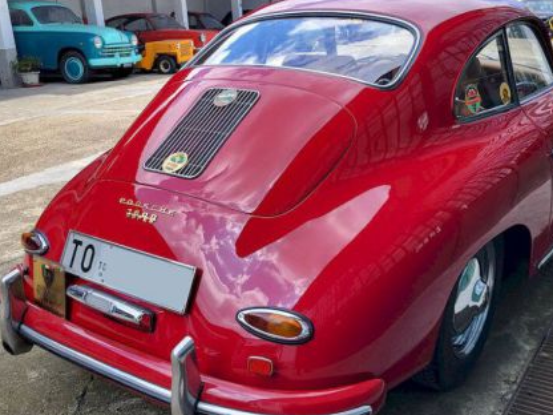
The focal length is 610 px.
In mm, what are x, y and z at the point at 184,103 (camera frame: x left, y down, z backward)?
(391, -443, -2615)

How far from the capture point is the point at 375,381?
1825mm

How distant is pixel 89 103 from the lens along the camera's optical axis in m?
10.9

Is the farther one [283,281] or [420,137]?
[420,137]

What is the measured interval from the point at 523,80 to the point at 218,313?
2094mm

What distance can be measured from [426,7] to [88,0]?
581 inches

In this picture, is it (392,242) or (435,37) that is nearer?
(392,242)

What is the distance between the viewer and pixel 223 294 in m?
1.89

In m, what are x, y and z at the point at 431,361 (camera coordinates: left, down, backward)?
(-0.58, 0.57, -2.23)

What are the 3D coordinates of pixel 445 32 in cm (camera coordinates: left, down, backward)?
(-72, -75, -257)

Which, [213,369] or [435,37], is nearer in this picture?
[213,369]

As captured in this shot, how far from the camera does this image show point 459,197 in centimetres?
215

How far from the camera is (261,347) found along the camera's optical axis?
70.5 inches

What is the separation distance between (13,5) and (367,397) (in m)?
14.6

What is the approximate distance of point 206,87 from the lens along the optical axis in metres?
2.65

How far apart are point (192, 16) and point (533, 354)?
17.8 metres

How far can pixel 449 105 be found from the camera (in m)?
2.46

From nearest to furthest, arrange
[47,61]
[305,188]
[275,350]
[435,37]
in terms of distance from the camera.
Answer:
[275,350] < [305,188] < [435,37] < [47,61]

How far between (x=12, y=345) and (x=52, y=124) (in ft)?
23.3

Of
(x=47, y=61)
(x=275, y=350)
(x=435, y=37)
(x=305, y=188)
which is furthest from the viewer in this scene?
(x=47, y=61)

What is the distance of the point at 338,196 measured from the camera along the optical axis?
209cm

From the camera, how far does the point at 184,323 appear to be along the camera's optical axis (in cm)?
193

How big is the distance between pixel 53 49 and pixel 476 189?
43.4 feet
